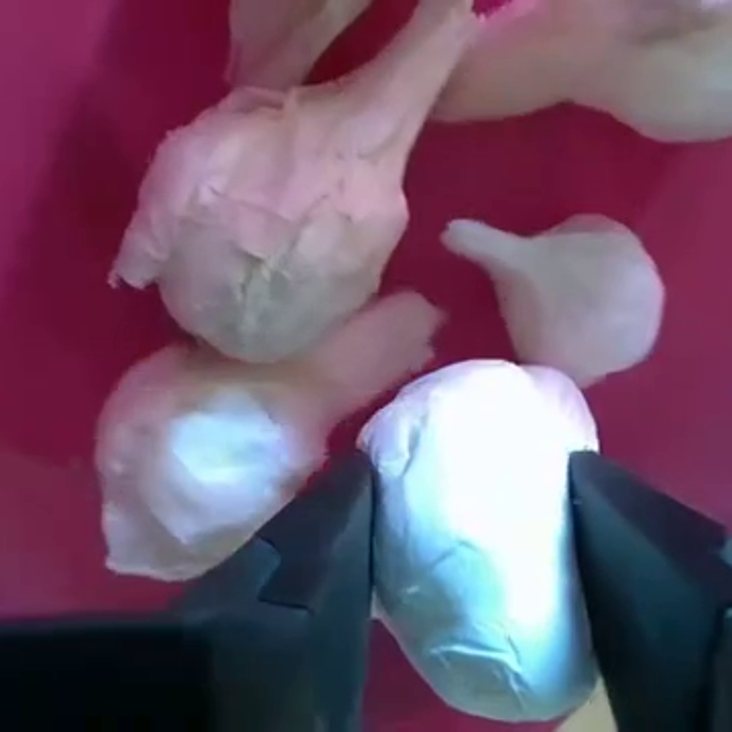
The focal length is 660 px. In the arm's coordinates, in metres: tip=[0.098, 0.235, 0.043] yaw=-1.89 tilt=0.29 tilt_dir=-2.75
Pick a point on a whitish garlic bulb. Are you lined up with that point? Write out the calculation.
Whitish garlic bulb: at (484, 550)
Where the gripper would land: (487, 479)
Error right in the image ≈ -0.007 m
Error up in the image ≈ 0.009 m (measured parallel to the ground, though from here the point appears below the landing spot)
Image right, in the arm's axes = (cos(yaw), sin(yaw)) = (cos(-1.89), sin(-1.89)) = (-0.314, -0.949)
Image up, in the arm's axes = (-sin(yaw), cos(yaw)) = (0.949, -0.314)
Move = error right × image right + error up × image up = -0.007 × (-0.314, -0.949) + 0.009 × (0.949, -0.314) = (0.011, 0.004) m
Target = tip + move = (0.098, 0.235) + (0.011, 0.004) = (0.109, 0.239) m
Distance to move = √(0.011² + 0.004²) = 0.012 m
Lined up (within 0.02 m)? 0.012 < 0.02, so yes
